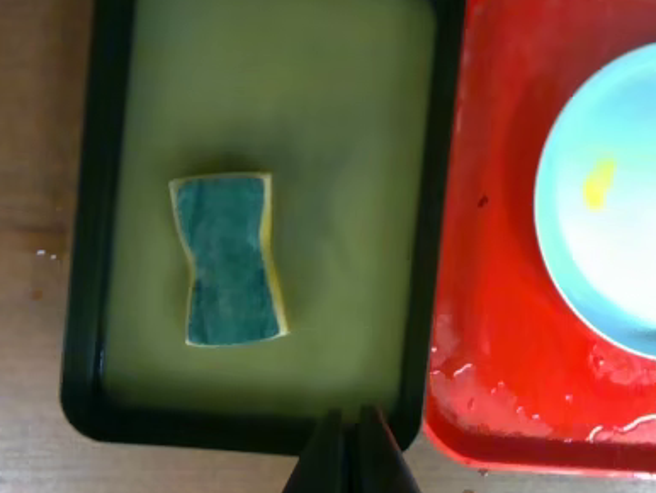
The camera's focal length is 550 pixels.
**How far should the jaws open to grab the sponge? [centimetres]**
4.4 centimetres

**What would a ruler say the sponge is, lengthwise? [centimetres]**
8.9 centimetres

